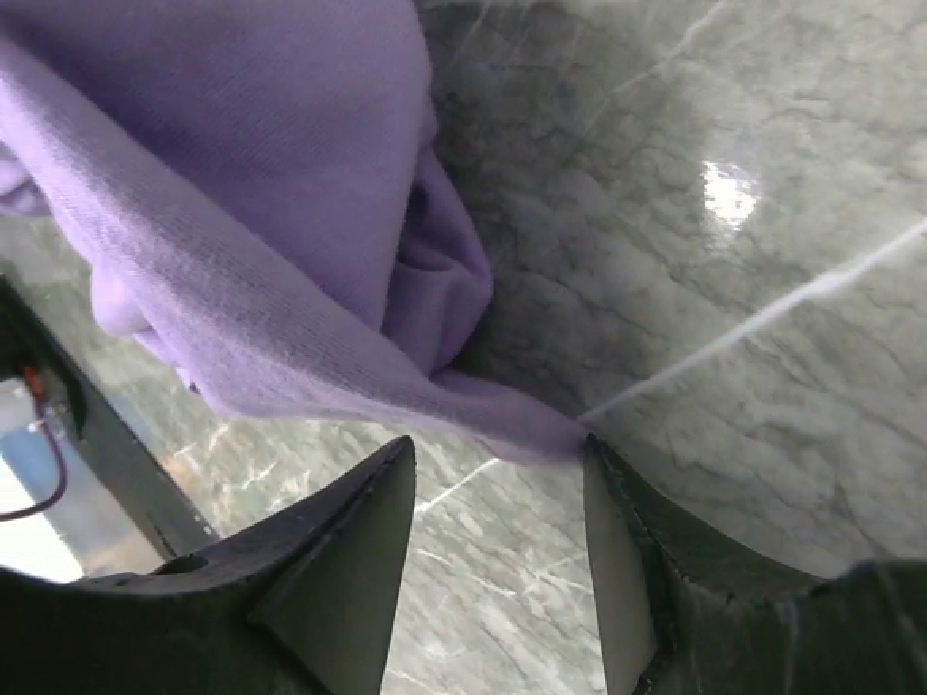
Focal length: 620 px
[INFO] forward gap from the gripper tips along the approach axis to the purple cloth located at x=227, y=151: 0.009 meters
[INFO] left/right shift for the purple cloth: 0.042 meters to the left
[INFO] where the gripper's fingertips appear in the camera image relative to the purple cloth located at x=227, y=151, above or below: below
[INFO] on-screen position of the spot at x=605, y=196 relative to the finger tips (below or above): above
